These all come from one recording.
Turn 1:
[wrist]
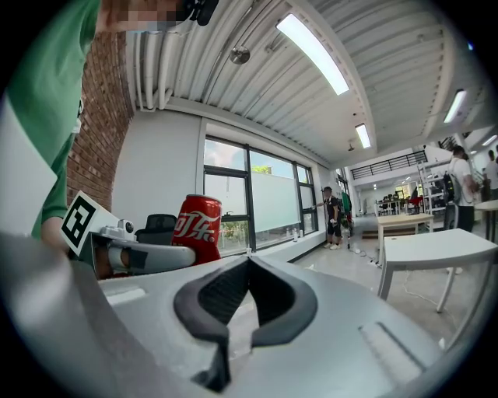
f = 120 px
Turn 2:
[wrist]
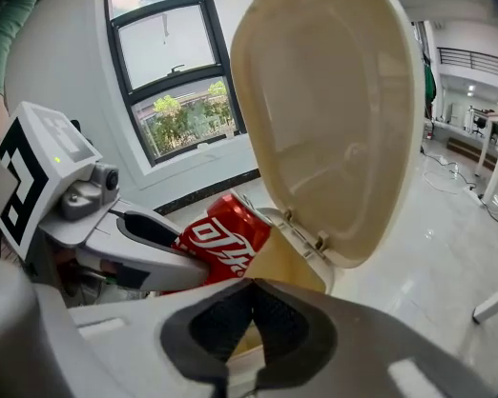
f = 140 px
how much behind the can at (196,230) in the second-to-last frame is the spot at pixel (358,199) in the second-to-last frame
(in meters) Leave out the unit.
4.35
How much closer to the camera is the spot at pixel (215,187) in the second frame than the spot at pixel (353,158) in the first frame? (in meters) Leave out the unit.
2.01
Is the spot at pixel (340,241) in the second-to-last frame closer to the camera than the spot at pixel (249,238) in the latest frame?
no
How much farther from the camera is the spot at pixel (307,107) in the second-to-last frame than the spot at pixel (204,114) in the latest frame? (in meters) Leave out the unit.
0.42
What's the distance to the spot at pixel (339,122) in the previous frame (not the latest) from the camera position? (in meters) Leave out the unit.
1.92
